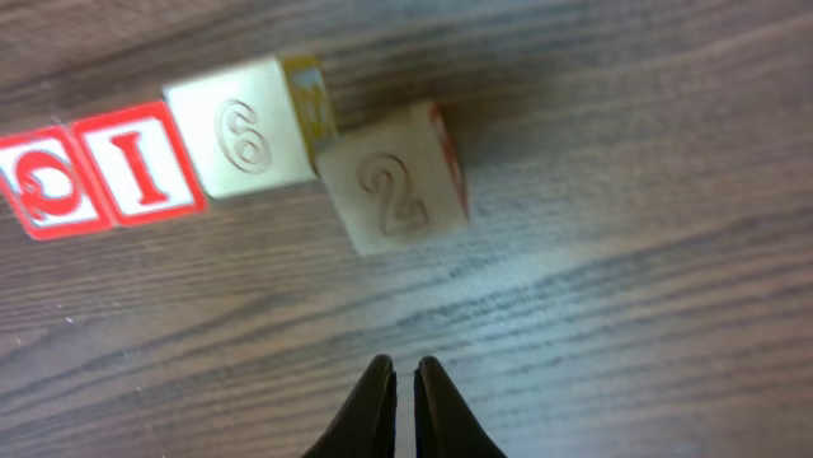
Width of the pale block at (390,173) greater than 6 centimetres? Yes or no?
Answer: no
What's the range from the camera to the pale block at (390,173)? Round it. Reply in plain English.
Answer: The z-distance from the camera to the pale block at (390,173) is 10 centimetres.
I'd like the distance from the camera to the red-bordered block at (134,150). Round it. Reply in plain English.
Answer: The red-bordered block at (134,150) has a depth from the camera of 10 centimetres.
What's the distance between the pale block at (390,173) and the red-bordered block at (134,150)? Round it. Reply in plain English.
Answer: The direct distance between the pale block at (390,173) and the red-bordered block at (134,150) works out to 7 centimetres.
